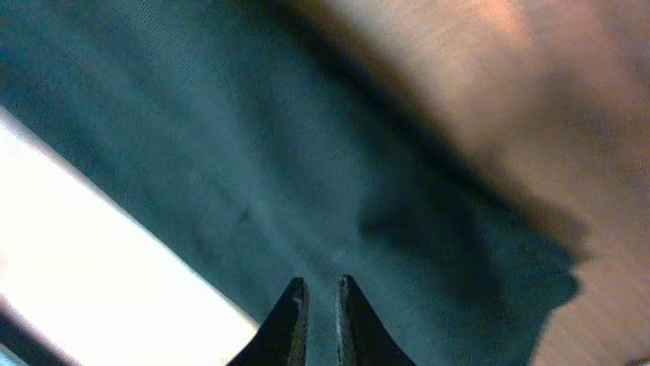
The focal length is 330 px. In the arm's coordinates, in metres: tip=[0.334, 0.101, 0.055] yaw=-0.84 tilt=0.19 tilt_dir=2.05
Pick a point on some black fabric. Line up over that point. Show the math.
Black fabric: at (195, 102)
Spot straight below the gripper: (347, 209)
Offset right in the picture ≈ -0.070 m
Offset up in the picture ≈ 0.046 m
Picture right, in the arm's axes = (cos(yaw), sin(yaw)) = (cos(-0.84), sin(-0.84)) = (0.667, -0.745)
Picture up, in the arm's axes = (-sin(yaw), cos(yaw)) = (0.745, 0.667)
Move = offset right · picture right + offset up · picture up = -0.070 · (0.667, -0.745) + 0.046 · (0.745, 0.667) = (-0.012, 0.083) m
Goal = tip + move = (0.334, 0.101) + (-0.012, 0.083) = (0.322, 0.184) m
Length of the move = √((-0.012)² + 0.083²) = 0.084 m
Lined up already (within 0.02 m)? 0.084 ≥ 0.02, so no
